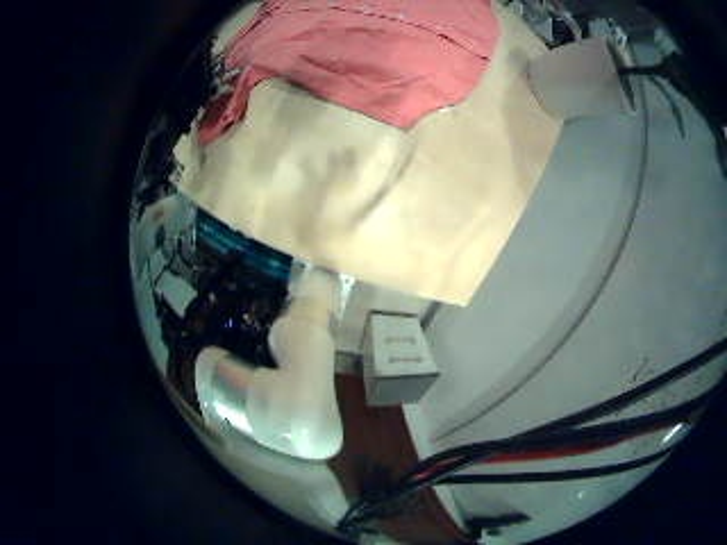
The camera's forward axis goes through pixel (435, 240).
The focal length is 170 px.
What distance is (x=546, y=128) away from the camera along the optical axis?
0.325m

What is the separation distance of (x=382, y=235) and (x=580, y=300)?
74.3 centimetres

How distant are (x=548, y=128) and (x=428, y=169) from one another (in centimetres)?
33.9

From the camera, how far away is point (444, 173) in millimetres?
290

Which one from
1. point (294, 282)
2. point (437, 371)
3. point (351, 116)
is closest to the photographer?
point (351, 116)

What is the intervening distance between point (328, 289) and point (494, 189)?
0.363 m

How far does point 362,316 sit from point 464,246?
1.103m

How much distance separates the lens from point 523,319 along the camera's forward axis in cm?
68.1

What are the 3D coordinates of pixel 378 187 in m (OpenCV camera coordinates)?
(-0.094, -0.086, 0.263)

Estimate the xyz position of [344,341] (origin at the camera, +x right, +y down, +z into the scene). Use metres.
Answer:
(-0.746, 0.828, 1.148)

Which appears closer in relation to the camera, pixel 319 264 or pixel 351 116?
pixel 351 116

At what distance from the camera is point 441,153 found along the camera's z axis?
0.276m

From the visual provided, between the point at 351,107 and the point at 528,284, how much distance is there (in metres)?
0.869

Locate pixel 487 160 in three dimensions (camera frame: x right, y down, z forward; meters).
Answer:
(0.100, -0.156, 0.307)

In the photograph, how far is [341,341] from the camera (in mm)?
1140

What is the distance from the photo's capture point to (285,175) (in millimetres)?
202

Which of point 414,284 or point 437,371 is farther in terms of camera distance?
point 437,371

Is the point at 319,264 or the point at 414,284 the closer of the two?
the point at 319,264

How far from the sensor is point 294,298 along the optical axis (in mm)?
205

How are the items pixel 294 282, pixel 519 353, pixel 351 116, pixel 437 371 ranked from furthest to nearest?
1. pixel 437 371
2. pixel 519 353
3. pixel 294 282
4. pixel 351 116

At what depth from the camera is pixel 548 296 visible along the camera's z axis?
2.066 feet

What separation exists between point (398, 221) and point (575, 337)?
75.4 centimetres

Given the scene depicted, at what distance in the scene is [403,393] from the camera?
0.834 m
